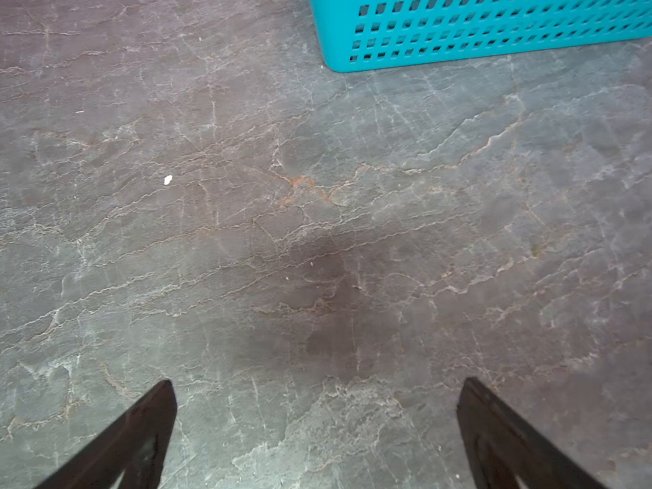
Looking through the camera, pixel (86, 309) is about 7.0 inches away.
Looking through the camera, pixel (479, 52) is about 9.1 inches away.
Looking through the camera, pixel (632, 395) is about 6.9 inches away.
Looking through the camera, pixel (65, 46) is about 9.3 inches away.
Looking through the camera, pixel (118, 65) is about 9.2 inches away.
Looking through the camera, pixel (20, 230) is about 7.5 inches away.
